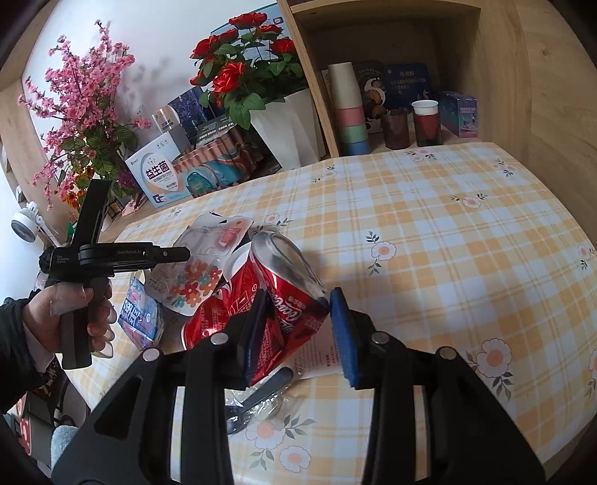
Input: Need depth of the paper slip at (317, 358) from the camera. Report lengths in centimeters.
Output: 17.9 cm
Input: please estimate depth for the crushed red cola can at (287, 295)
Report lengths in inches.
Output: 4.0 in
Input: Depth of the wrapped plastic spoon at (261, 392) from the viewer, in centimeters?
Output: 16.3 cm
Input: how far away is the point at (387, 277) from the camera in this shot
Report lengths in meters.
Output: 0.234 m
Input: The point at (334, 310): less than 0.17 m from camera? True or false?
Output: True
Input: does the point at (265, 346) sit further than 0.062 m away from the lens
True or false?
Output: True
